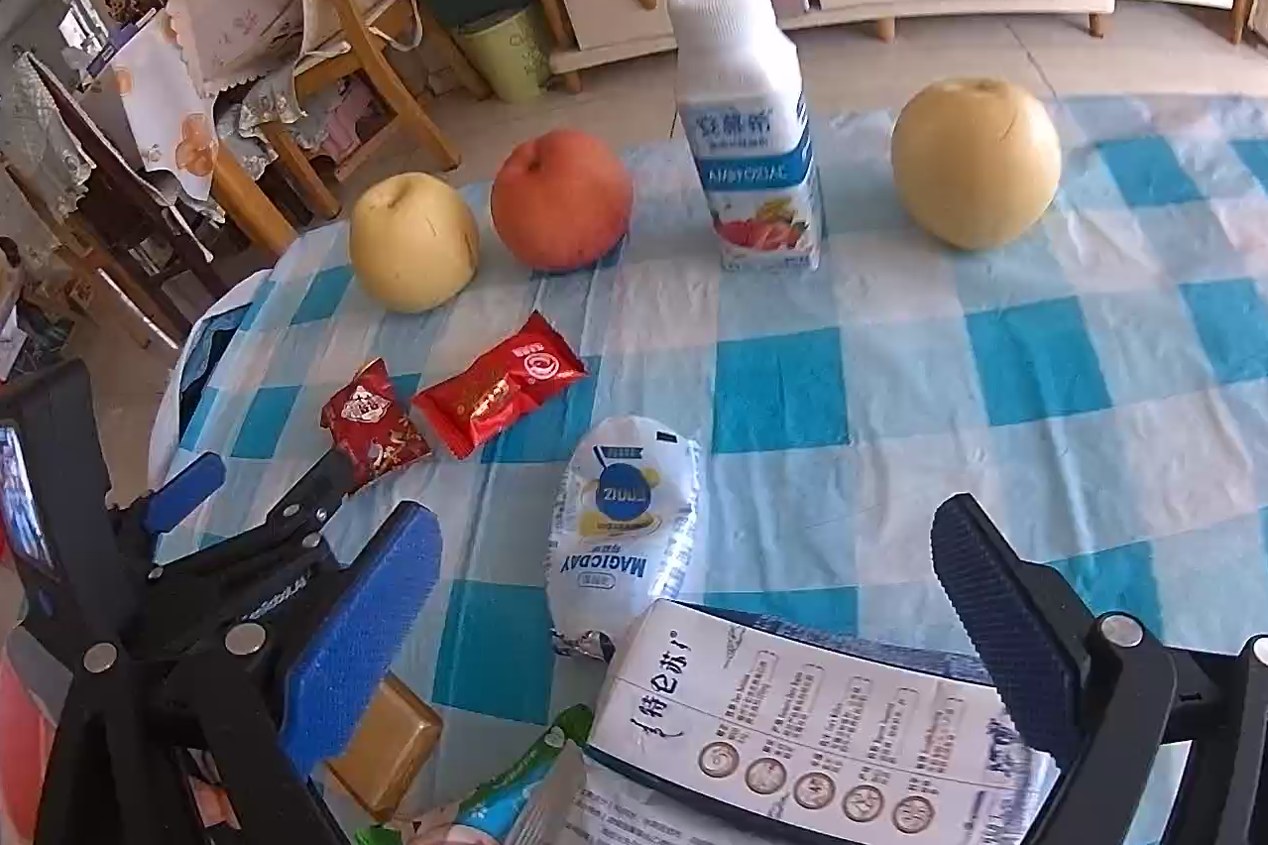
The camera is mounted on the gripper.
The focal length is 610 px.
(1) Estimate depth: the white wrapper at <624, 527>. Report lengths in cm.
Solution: About 21.4 cm.
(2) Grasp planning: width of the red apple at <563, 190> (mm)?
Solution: About 73 mm.
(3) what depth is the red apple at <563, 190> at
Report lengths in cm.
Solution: About 29.1 cm.
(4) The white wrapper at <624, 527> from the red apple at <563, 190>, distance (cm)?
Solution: About 16.5 cm.
